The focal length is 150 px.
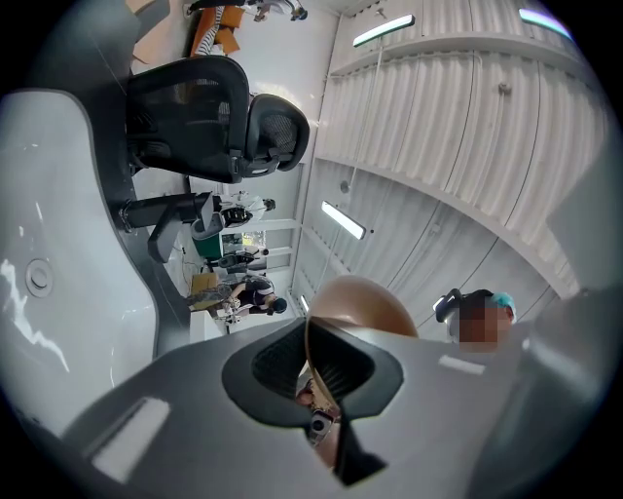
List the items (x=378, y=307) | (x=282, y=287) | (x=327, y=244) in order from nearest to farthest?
(x=378, y=307) < (x=327, y=244) < (x=282, y=287)

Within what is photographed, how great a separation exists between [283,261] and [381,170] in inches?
160.76

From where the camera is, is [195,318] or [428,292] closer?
[195,318]

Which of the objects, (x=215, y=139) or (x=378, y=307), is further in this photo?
(x=215, y=139)

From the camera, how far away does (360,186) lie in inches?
91.46

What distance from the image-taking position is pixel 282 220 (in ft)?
13.57

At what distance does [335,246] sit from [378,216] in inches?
52.55

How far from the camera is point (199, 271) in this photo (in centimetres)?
268.9

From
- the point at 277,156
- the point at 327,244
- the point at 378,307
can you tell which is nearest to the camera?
the point at 378,307

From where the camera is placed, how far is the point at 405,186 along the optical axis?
1611 millimetres

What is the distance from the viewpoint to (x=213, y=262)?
320.3 cm

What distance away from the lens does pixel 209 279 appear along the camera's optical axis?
2.39 meters

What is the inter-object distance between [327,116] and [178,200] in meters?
3.77

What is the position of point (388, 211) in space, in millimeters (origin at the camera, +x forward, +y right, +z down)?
(1918, 1159, -500)

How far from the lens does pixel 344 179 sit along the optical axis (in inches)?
104.54

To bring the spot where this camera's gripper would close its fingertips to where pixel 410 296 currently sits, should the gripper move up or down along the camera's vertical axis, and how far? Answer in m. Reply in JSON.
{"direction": "down", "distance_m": 0.652}

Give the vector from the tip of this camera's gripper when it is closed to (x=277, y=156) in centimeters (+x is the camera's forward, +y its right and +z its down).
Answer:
(29.3, -9.9, -32.6)

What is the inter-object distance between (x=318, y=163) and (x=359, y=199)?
162.2 cm

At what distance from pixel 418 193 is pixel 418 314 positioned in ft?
5.20

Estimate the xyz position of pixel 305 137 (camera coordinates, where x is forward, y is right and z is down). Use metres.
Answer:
(0.374, -0.008, -0.316)

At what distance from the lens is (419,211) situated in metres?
1.51

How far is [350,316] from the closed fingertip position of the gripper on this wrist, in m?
0.05

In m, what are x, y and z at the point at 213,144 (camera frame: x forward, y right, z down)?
(0.322, -0.263, -0.284)

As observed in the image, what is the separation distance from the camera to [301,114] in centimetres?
31.2

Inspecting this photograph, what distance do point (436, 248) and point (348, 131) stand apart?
8.012 ft

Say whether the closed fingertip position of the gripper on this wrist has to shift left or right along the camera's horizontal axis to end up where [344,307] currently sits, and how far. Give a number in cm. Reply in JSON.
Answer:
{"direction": "right", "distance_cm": 2.9}

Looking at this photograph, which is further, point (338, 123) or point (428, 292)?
point (338, 123)
